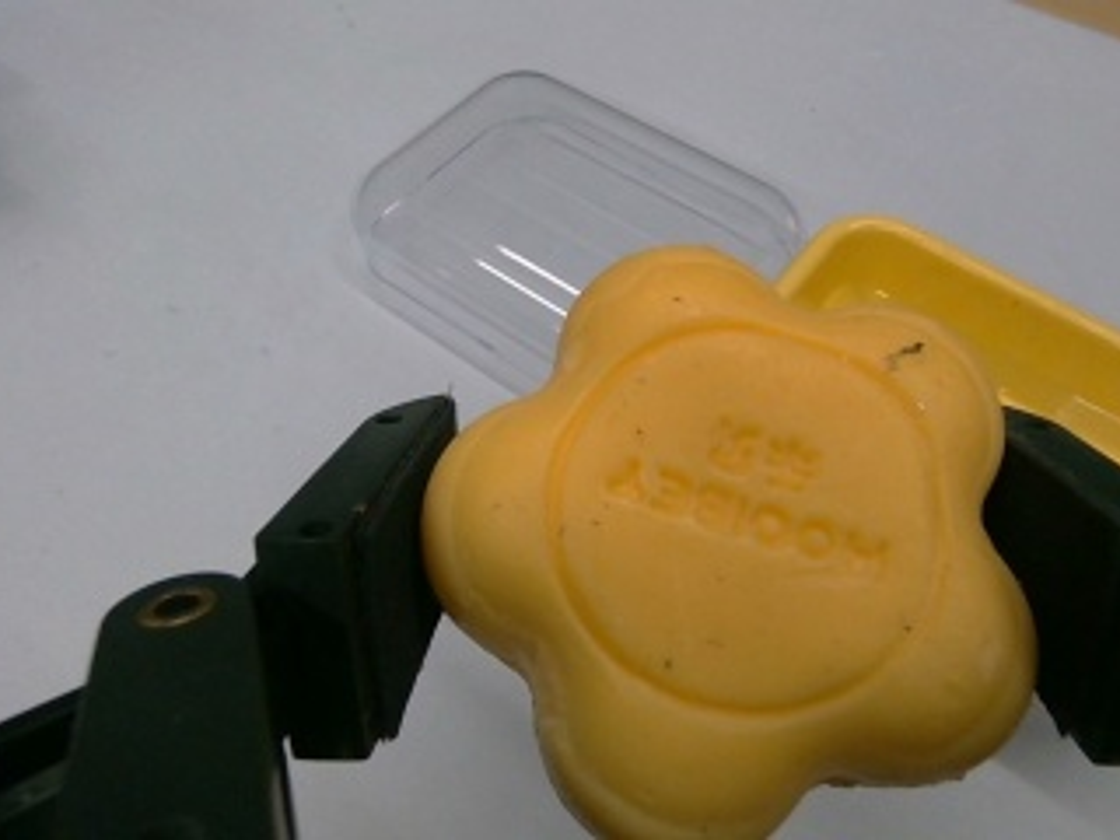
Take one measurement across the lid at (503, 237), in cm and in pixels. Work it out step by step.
Actual size ≈ 12.6 cm
Edge pixels: (377, 297), (694, 148)
Apparent size = √((694 − 377)² + (297 − 148)²) = 350 px
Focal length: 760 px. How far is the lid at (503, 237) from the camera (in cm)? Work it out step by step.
Distance = focal length × actual size ÷ apparent size = 760 × 12.6 ÷ 350 = 27.4 cm
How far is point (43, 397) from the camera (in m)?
0.224
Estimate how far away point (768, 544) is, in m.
0.061
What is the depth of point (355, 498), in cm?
7.1
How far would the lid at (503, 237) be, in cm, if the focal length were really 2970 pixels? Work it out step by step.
Distance = focal length × actual size ÷ apparent size = 2970 × 12.6 ÷ 350 = 106.9 cm
